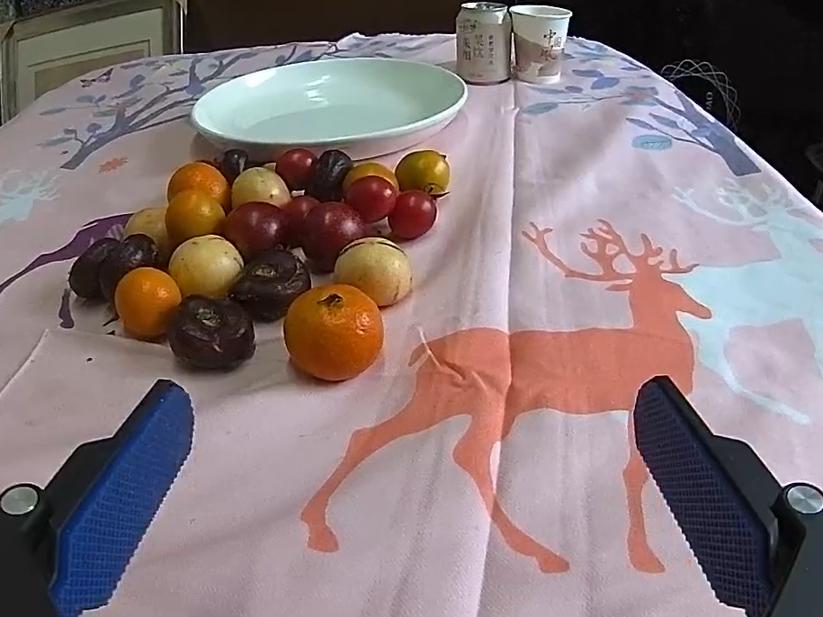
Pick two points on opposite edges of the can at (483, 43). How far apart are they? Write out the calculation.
Actual size ≈ 6.4 cm
Edge pixels: (456, 43), (511, 43)
Size in pixels = 511 - 456 = 55 px
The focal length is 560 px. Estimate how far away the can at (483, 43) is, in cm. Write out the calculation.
Distance = focal length · actual size / size in pixels = 560 · 6.4 / 55 = 65.2 cm
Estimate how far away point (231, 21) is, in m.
1.339
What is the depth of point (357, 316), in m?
0.236
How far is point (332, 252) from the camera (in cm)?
30.6
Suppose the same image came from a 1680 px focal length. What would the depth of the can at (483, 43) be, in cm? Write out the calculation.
Distance = focal length · actual size / size in pixels = 1680 · 6.4 / 55 = 195.5 cm
